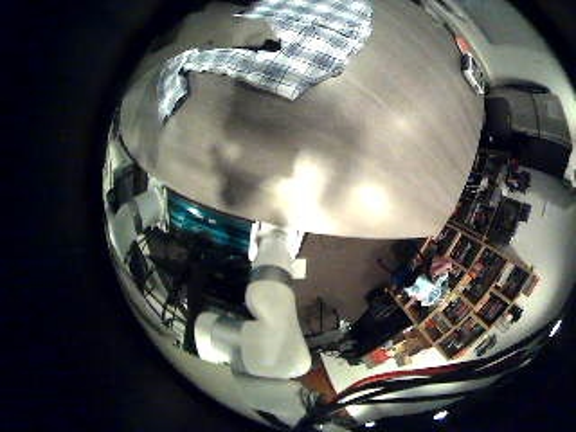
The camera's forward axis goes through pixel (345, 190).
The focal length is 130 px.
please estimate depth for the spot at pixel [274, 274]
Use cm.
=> About 20.6 centimeters
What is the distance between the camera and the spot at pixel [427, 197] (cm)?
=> About 37.7 centimeters
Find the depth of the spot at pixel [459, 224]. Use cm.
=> About 141.8 centimeters
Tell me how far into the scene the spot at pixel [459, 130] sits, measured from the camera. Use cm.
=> About 36.6 centimeters
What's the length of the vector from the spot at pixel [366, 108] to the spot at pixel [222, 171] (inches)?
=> About 11.9 inches
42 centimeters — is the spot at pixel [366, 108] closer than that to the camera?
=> Yes
